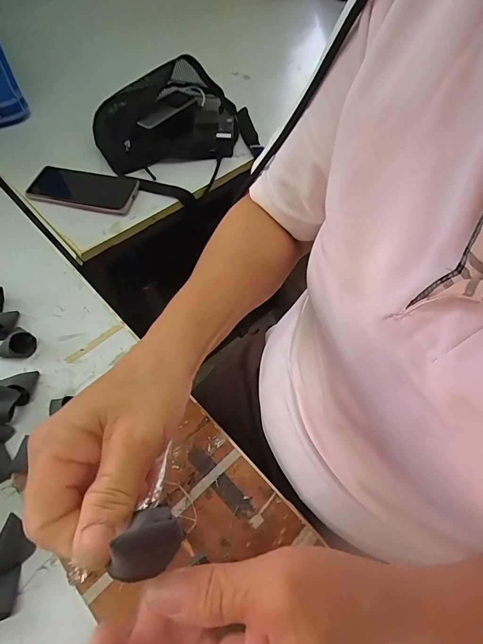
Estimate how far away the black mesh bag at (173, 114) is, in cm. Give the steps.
Edge pixels: (92, 130), (235, 106)
Physical size across the view ≈ 24.7 cm
Size in pixels = √((235 - 92)² + (130 - 106)²) = 145 px
Focal length ≈ 360 px
Distance = focal length × physical size / size in pixels = 360 × 24.7 / 145 = 61.3 cm
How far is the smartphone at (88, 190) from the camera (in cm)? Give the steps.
Edge pixels: (31, 183), (135, 197)
Physical size across the view ≈ 16.3 cm
Size in pixels = √((135 - 31)² + (197 - 183)²) = 105 px
Distance = focal length × physical size / size in pixels = 360 × 16.3 / 105 = 55.9 cm
